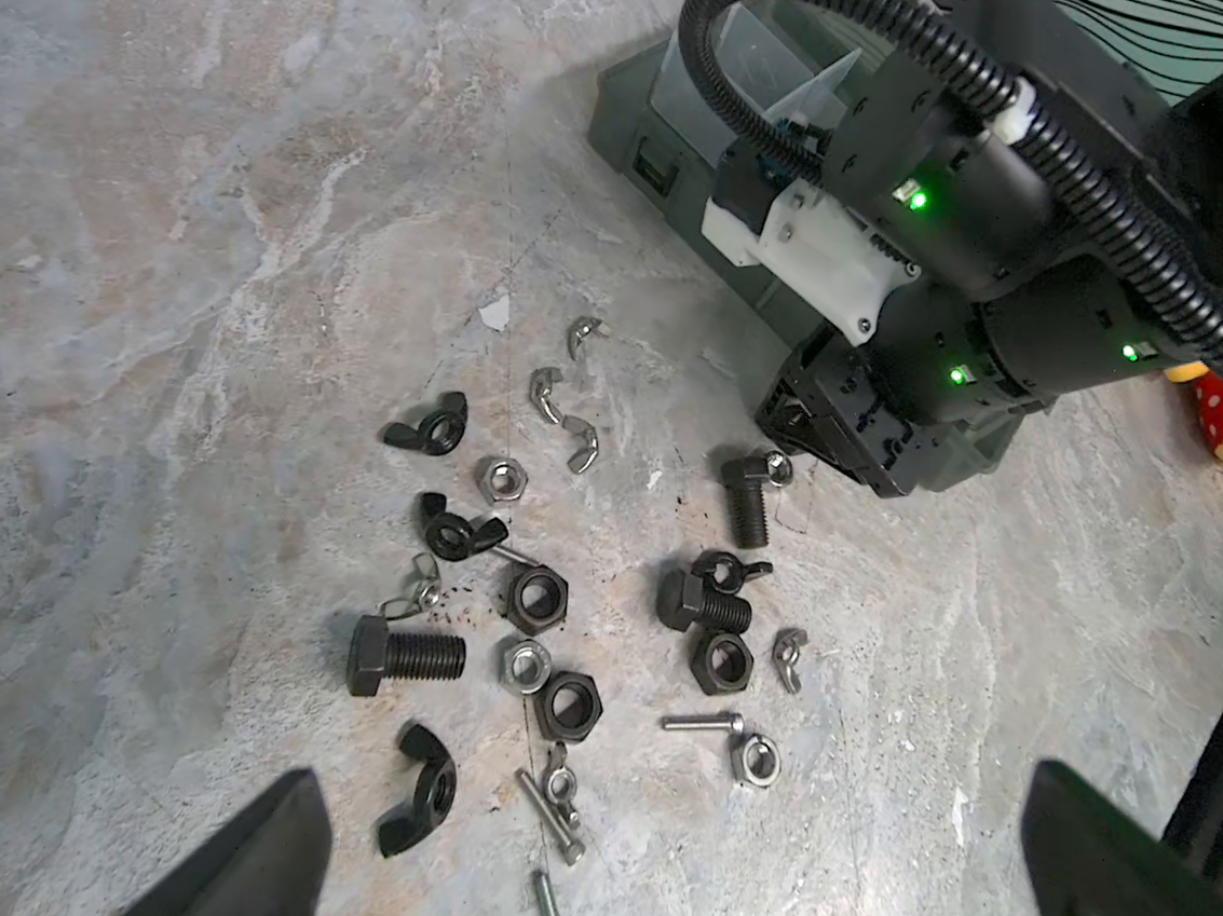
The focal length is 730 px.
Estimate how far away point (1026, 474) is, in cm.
45.7
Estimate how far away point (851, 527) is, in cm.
39.1
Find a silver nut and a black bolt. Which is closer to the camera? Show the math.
Silver nut: at (524, 666), depth ≈ 29.9 cm
Black bolt: at (386, 652), depth ≈ 26.9 cm
Comparison: 26.9 < 29.9
Answer: black bolt
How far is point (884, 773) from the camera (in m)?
0.335
